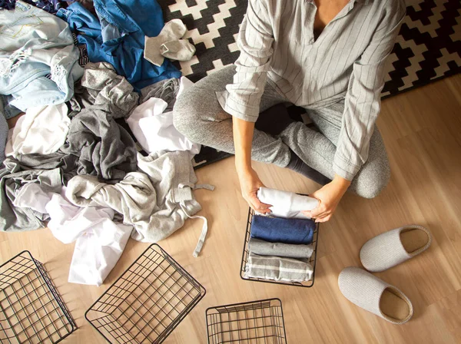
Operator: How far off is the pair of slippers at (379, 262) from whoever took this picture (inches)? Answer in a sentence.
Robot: The pair of slippers at (379, 262) is at a depth of 66.2 in.
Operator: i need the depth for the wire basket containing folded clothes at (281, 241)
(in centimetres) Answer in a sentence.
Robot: The z-distance from the camera to the wire basket containing folded clothes at (281, 241) is 161.2 cm.
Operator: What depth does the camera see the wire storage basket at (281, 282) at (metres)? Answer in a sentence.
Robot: In this image, the depth of the wire storage basket at (281, 282) is roughly 1.694 m.
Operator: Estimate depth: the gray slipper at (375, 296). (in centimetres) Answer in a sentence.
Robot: The distance from the camera to the gray slipper at (375, 296) is 161.5 cm.
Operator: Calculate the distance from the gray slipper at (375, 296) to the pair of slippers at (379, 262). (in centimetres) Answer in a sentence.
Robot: The distance of the gray slipper at (375, 296) from the pair of slippers at (379, 262) is about 12.1 cm.
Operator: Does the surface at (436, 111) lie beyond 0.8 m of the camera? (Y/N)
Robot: Y
